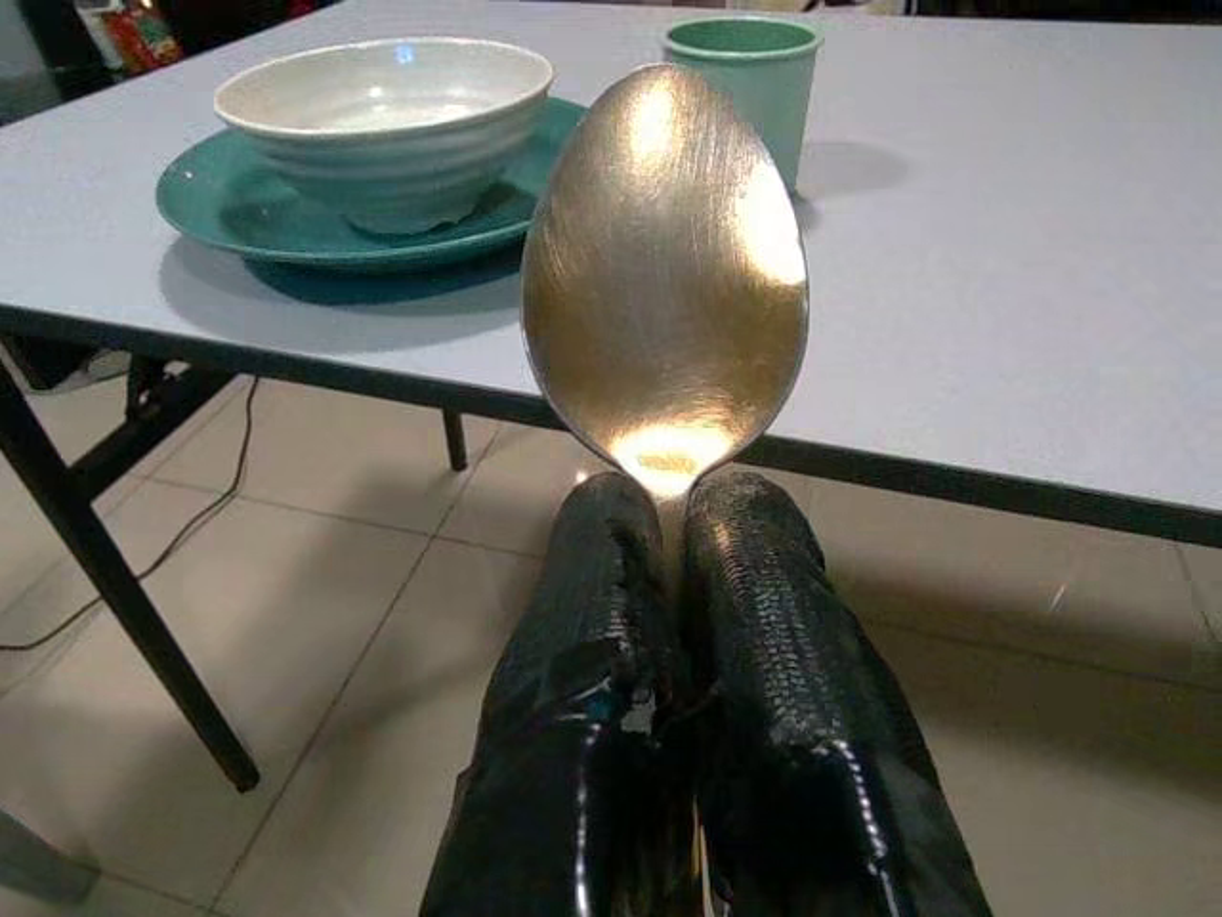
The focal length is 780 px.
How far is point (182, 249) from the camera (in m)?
0.378
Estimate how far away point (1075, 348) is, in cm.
29.8
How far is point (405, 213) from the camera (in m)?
0.346
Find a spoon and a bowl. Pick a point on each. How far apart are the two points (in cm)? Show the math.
Spoon: pixel (663, 262), depth: about 11.2 cm
Bowl: pixel (405, 144), depth: about 30.8 cm
Gap across the image: about 12.8 cm
Depth gap = 30.8 - 11.2 = 19.6 cm
Total distance = sqrt(gap across the image^2 + depth gap^2) = sqrt(12.8^2 + 19.6^2) = 23.4 cm
